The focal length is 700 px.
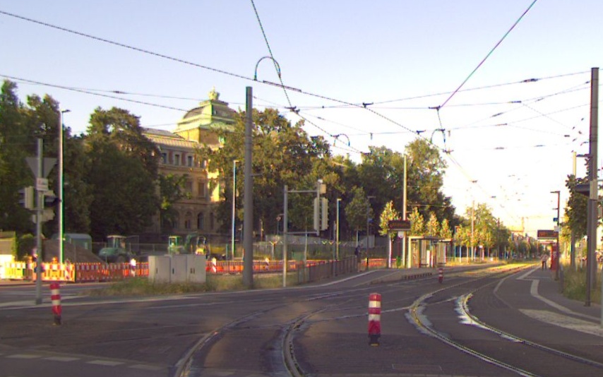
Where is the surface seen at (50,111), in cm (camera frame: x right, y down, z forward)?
(-2744, -786, 8112)

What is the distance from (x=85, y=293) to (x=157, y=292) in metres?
2.11

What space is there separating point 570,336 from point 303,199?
1064 inches

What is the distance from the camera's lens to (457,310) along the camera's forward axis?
16.6 meters

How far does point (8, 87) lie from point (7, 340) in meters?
71.6

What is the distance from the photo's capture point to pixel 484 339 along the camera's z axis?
1118 cm

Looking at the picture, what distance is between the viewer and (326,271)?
37.4 m

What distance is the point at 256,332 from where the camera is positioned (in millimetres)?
12022

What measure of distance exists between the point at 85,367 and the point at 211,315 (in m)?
6.85

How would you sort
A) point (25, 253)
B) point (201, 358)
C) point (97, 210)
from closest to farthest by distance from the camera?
point (201, 358), point (25, 253), point (97, 210)

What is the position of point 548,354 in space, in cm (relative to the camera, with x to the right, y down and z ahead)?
(356, 229, 956)

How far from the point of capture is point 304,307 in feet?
58.0

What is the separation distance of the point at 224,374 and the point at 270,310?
8.12 metres

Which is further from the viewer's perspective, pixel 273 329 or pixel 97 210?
pixel 97 210

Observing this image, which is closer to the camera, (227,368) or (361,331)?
(227,368)

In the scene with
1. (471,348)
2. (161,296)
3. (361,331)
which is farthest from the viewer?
(161,296)

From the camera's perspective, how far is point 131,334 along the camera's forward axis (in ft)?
38.2

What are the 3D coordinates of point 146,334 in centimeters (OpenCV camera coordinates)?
(-255, 234, 1164)

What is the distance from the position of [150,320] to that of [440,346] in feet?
20.9

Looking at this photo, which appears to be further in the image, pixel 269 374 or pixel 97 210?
pixel 97 210

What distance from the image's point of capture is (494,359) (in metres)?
9.19

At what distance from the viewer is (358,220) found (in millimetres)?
47719

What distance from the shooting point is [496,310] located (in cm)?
1640
